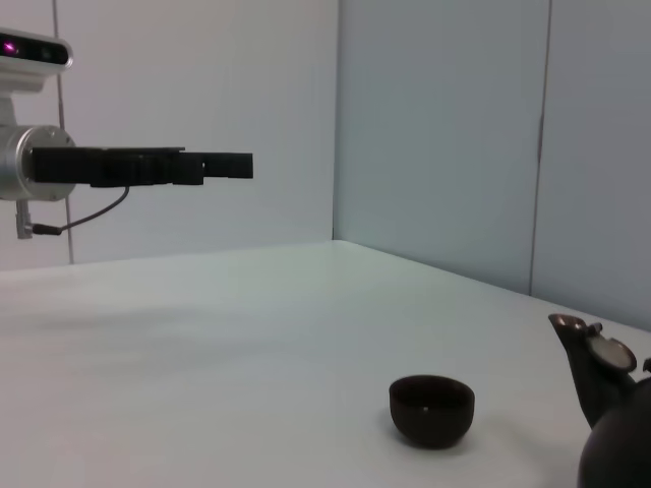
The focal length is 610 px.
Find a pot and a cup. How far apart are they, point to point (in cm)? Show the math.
Pot: pixel (610, 407), depth: about 29.4 cm
Cup: pixel (430, 409), depth: about 35.6 cm
Gap in the image plane: about 7.7 cm
Depth gap = 35.6 - 29.4 = 6.2 cm
Total distance = sqrt(gap in the image plane^2 + depth gap^2) = sqrt(7.7^2 + 6.2^2) = 9.9 cm
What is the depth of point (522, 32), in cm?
68.1
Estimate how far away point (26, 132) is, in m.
0.436
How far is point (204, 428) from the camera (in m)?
0.384
